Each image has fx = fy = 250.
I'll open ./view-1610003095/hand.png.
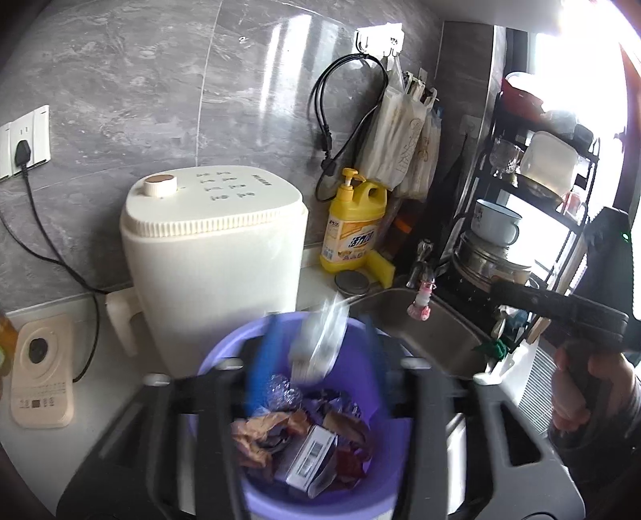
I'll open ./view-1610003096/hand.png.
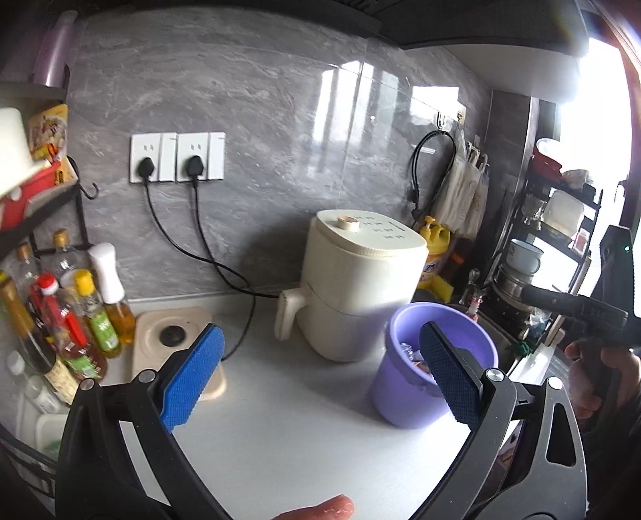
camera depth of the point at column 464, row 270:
77.4 centimetres
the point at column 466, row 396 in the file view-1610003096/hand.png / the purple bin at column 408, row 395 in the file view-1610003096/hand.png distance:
27.8 centimetres
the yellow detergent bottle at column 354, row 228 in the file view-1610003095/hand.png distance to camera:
51.8 centimetres
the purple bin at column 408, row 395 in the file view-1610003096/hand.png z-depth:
29.1 centimetres
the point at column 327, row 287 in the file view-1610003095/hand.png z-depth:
53.7 centimetres
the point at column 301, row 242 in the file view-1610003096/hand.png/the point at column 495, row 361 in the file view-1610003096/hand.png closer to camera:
The point at column 495, row 361 in the file view-1610003096/hand.png
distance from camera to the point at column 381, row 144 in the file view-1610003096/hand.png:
52.7 centimetres
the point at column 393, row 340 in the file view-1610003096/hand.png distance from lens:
31.4 centimetres
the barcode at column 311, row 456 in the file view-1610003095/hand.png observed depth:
15.7 centimetres
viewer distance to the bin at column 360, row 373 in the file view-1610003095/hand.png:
24.1 centimetres
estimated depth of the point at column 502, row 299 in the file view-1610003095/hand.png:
15.7 centimetres
